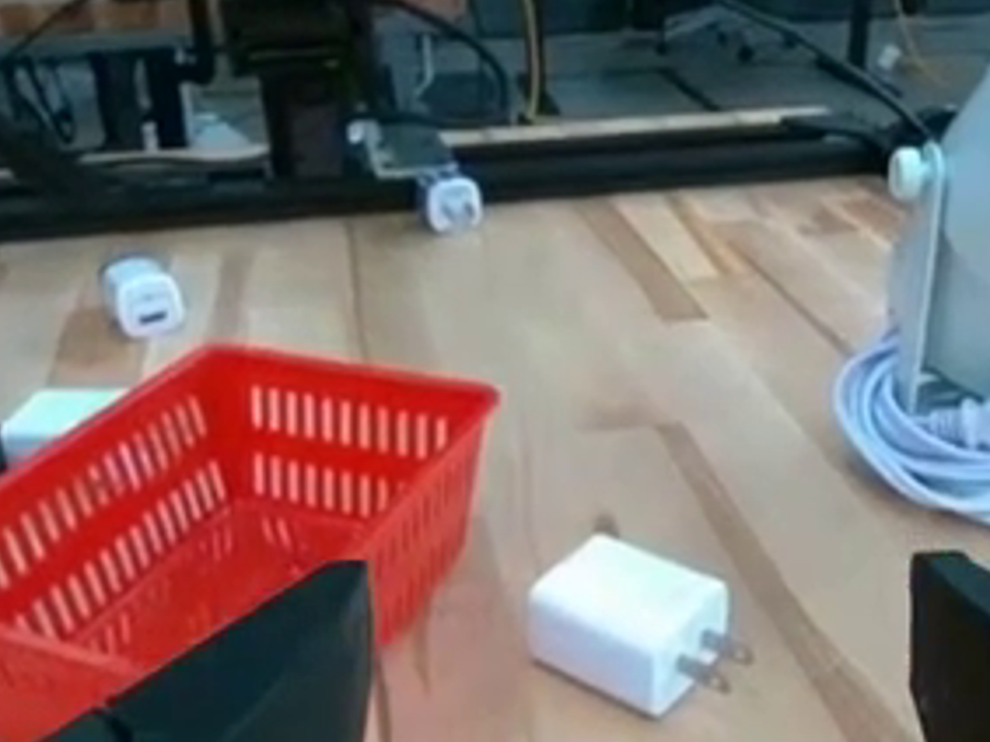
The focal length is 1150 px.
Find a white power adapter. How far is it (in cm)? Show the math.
Location: (627, 614)
Opposite edges: (541, 580), (718, 664)
Size in the image = √((718 - 541)² + (664 - 580)²) = 196 px
True size ≈ 5.6 cm
Distance from the camera = focal length · true size / size in the image = 1150 · 5.6 / 196 = 32.9 cm
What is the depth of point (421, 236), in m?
0.658
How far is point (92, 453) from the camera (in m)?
0.336
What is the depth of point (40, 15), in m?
1.535
